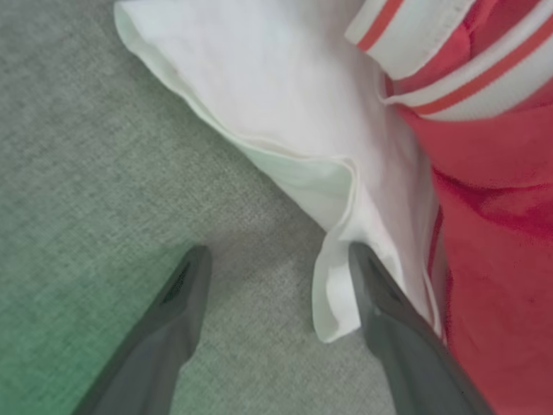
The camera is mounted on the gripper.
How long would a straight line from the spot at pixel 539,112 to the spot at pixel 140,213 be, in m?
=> approximately 0.113 m
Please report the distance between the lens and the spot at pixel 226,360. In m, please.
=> approximately 0.106 m
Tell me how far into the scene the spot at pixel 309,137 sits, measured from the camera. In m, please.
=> approximately 0.109 m
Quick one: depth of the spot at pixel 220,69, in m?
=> approximately 0.095 m
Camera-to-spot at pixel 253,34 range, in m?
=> approximately 0.100 m
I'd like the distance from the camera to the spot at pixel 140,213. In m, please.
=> approximately 0.090 m
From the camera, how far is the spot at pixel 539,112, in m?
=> approximately 0.094 m
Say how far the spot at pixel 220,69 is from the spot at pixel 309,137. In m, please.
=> approximately 0.033 m
